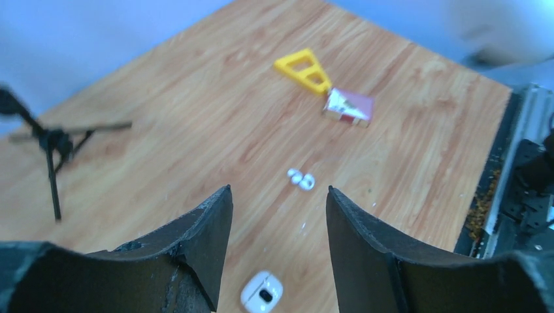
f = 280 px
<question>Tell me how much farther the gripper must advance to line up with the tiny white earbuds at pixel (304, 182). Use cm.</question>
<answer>18.6 centimetres</answer>
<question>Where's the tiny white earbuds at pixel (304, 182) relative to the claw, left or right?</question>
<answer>Right</answer>
